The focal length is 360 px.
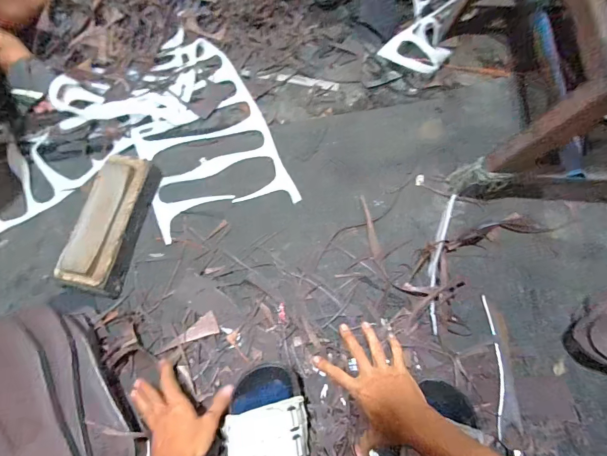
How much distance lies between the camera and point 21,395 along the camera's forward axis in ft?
1.55

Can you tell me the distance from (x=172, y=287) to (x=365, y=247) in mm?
338

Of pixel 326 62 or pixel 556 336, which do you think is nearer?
pixel 556 336

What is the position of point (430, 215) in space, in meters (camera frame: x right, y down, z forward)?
(0.229, -0.022, 0.639)

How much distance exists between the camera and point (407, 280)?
1.963 feet

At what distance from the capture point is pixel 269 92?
0.76 metres

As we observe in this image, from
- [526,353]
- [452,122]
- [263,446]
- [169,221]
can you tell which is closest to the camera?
[263,446]

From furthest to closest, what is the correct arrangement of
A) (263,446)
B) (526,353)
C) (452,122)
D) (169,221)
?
1. (452,122)
2. (169,221)
3. (526,353)
4. (263,446)

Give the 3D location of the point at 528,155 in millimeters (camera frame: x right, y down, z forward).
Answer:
(337, -108, 532)

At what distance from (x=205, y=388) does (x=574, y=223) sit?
0.69 meters

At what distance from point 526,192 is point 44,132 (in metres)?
0.93

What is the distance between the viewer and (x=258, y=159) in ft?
2.29

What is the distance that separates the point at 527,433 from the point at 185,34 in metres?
0.99

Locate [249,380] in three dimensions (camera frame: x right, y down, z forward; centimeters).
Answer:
(-7.2, 20.5, 48.0)

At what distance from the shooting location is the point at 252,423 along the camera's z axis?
447 millimetres

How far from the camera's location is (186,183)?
2.249 ft

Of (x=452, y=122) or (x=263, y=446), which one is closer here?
(x=263, y=446)

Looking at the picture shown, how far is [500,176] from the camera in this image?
572 mm

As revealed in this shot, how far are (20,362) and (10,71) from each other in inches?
22.06

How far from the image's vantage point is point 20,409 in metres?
0.47

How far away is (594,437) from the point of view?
511 mm

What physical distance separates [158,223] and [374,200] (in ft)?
1.30

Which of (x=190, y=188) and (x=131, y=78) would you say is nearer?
(x=190, y=188)
